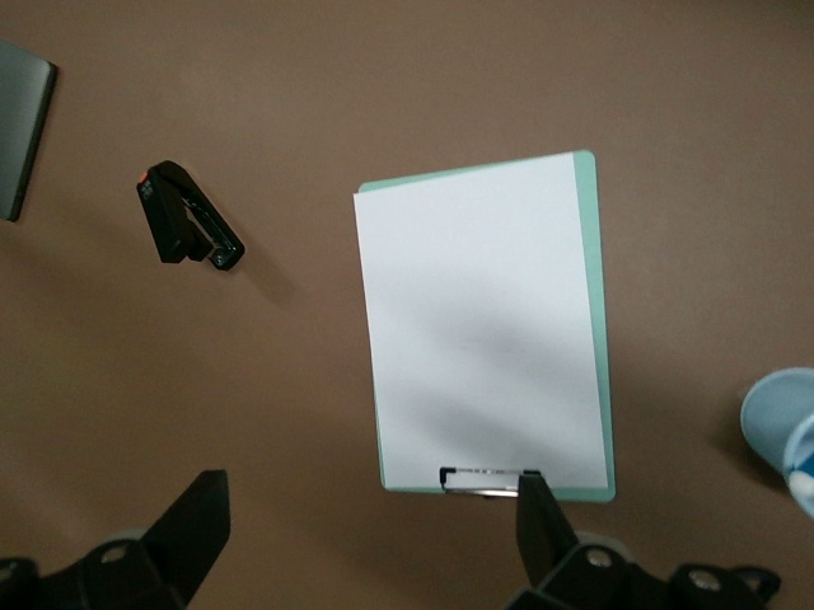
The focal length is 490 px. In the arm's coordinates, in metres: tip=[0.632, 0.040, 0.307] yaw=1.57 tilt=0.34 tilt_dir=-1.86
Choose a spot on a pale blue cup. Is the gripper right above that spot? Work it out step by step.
Pale blue cup: at (779, 406)
Spot straight below the gripper: (501, 363)
Gap right in the picture ≈ 0.201 m
Gap up in the picture ≈ -0.017 m
Picture right, in the arm's axes = (cos(yaw), sin(yaw)) = (cos(1.57), sin(1.57)) = (0.001, 1.000)
Picture up, in the arm's axes = (-sin(yaw), cos(yaw)) = (-1.000, 0.001)
Move = gap right × picture right + gap up × picture up = 0.201 × (0.001, 1.000) + (-0.017) × (-1.000, 0.001) = (0.017, 0.201) m
New position = tip + move = (0.632, 0.040) + (0.017, 0.201) = (0.649, 0.241) m
Length of the move = √(0.017² + 0.201²) = 0.202 m
Lined up (within 0.02 m)? 0.202 ≥ 0.02, so no
